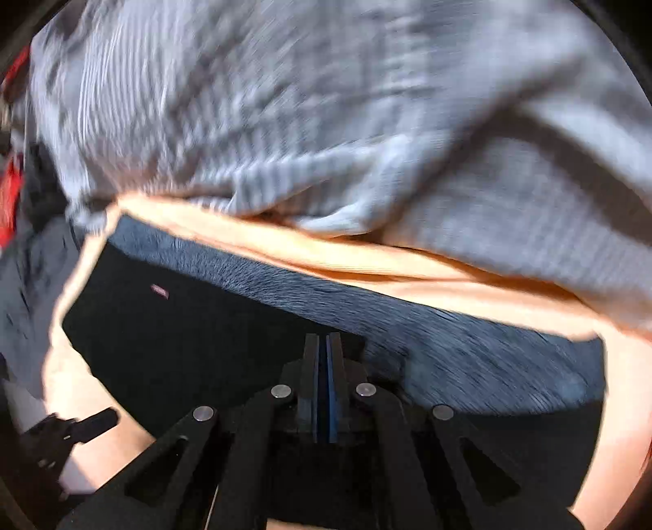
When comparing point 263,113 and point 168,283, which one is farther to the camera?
point 168,283

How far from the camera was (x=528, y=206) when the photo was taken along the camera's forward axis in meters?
0.114

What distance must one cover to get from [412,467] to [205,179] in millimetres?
227

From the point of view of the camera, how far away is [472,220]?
0.140 meters

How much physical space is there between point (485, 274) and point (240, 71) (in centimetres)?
22.8

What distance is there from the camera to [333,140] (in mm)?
133

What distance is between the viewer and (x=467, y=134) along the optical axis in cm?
10.1

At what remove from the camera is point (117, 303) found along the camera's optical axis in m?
0.216

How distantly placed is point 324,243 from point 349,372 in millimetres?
126

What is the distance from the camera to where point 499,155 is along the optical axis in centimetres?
10.1

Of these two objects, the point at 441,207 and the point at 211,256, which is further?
the point at 211,256

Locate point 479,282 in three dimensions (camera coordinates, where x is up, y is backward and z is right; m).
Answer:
(-0.006, -0.176, 0.128)

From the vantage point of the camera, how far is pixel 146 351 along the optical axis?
0.189 metres

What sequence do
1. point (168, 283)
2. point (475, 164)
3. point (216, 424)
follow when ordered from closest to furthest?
point (216, 424) → point (475, 164) → point (168, 283)

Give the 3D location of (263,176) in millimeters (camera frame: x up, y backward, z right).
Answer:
(70, -166, -41)

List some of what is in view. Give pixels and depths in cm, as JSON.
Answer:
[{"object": "waistband", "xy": [468, 346], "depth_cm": 16.1}, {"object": "pants", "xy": [183, 334], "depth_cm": 19.3}]

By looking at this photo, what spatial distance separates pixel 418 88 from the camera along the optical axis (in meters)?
0.093

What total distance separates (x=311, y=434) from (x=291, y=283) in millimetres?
141
